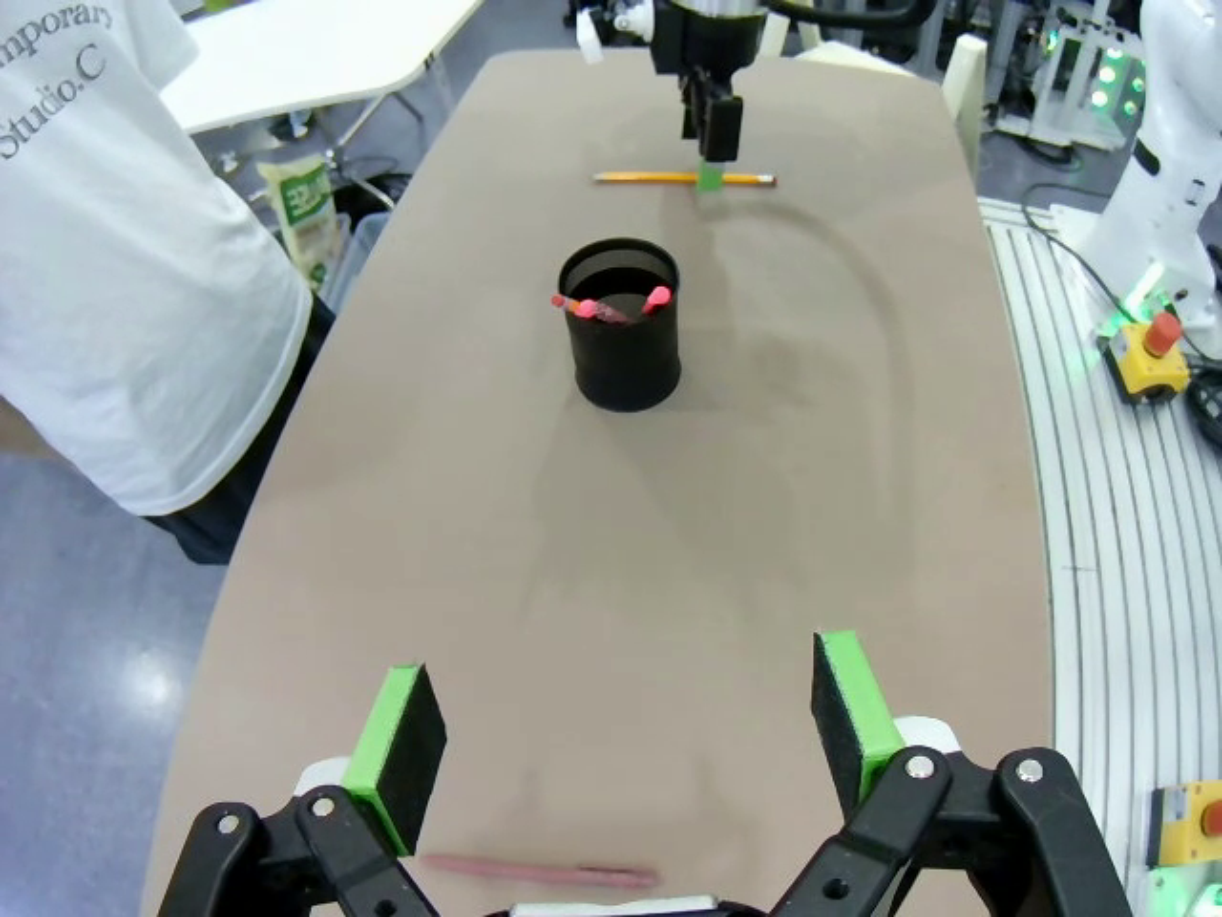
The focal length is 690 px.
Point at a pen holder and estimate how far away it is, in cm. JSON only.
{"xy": [623, 350], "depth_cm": 45.6}
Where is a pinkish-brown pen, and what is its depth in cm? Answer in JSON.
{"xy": [539, 875], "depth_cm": 36.3}
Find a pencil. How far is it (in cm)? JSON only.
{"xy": [682, 178], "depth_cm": 64.7}
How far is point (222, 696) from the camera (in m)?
0.434
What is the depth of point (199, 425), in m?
0.622
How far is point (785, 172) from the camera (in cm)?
64.7
